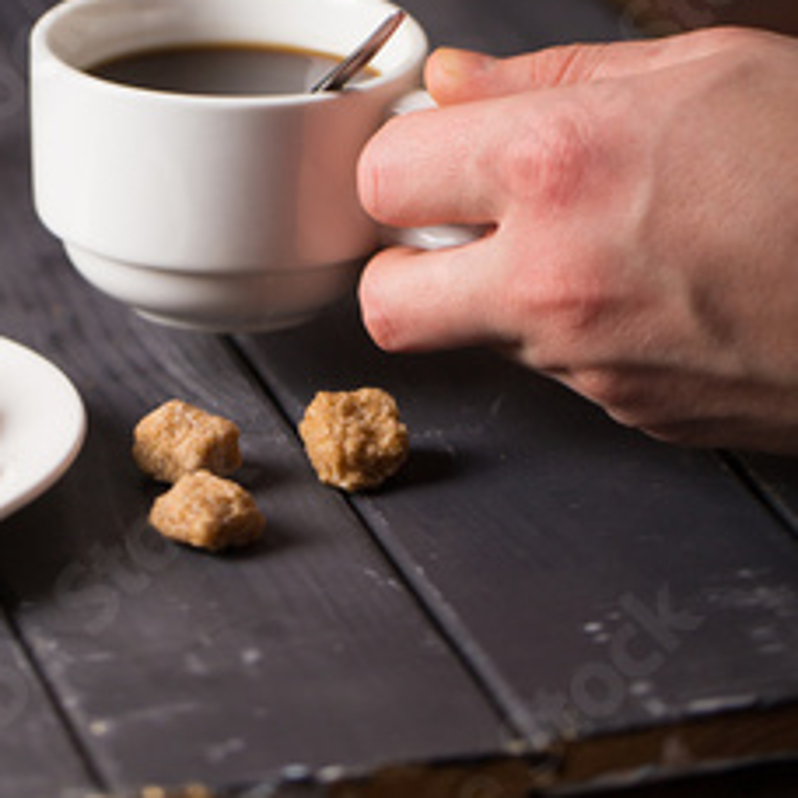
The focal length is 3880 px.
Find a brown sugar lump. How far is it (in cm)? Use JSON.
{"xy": [208, 512], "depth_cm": 77.7}
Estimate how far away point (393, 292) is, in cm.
81.3
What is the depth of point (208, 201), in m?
0.825
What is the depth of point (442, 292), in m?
0.804
